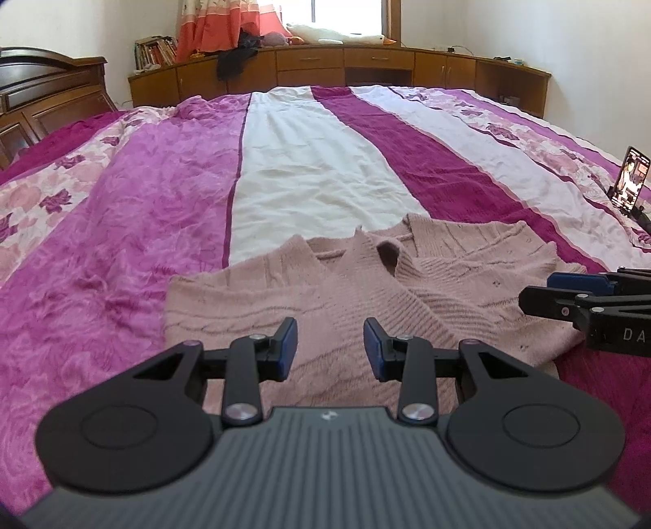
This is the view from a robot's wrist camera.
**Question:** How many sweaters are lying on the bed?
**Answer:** One

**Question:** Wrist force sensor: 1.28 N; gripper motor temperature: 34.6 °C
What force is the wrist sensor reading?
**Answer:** The wrist force sensor reads 1.28 N.

**Question:** Check if the spot at (x=96, y=211) is closer to camera than the spot at (x=236, y=20).
**Answer:** Yes.

**Question:** What distance is the bedspread at pixel (x=121, y=243) from the camera at? Roughly is fine.
**Answer:** Approx. 35 cm.

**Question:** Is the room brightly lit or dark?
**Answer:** Brightly lit

**Question:** Is the wooden cabinet at pixel (x=366, y=65) nearer the camera than the pink knitted sweater at pixel (x=366, y=285) is?
**Answer:** No.

**Question:** What's the distance from my viewpoint to the orange-and-white curtain at pixel (x=228, y=24)? Roughly is fine.
**Answer:** Approx. 174 cm.

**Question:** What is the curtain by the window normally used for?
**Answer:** Blocking light and giving privacy

